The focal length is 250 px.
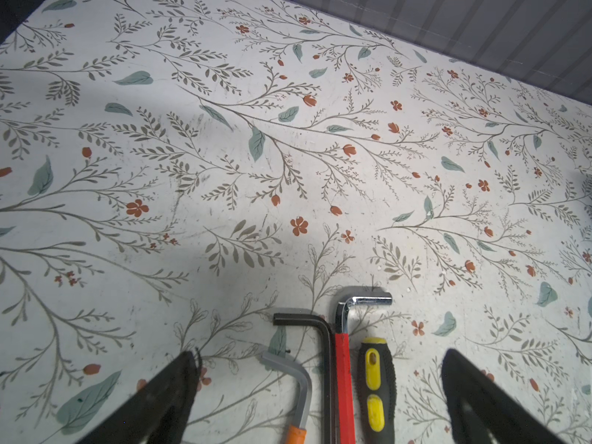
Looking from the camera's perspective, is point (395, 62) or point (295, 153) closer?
point (295, 153)

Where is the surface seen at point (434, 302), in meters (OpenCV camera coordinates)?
(0.125, 0.068, 0.213)

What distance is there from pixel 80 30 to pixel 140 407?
349 mm

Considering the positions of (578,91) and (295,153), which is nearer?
(295,153)

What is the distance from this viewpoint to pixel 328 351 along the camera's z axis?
18.2cm

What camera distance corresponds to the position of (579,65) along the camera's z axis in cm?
39.9

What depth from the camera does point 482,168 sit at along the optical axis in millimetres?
295

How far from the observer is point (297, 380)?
0.176 metres

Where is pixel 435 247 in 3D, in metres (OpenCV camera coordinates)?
(0.140, 0.024, 0.237)

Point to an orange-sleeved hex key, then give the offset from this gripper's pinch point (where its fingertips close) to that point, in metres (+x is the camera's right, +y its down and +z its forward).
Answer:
(301, 387), offset (-0.004, 0.055, 0.078)

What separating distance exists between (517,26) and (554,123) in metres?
0.160

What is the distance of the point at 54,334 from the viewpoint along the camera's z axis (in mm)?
169

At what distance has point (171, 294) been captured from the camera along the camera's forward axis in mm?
187

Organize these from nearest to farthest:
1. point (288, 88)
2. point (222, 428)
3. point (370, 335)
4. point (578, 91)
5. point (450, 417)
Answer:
1. point (450, 417)
2. point (222, 428)
3. point (370, 335)
4. point (288, 88)
5. point (578, 91)

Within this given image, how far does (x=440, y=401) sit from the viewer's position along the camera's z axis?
7.19 inches

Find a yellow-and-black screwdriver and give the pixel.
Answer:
[376,384]

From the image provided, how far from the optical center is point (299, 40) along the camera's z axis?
332 mm

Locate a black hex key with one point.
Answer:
(327, 352)

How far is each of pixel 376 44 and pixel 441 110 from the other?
0.135 meters

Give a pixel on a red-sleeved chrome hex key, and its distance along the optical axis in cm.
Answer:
(343,369), 17.5 cm

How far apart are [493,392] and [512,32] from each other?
55.6 cm
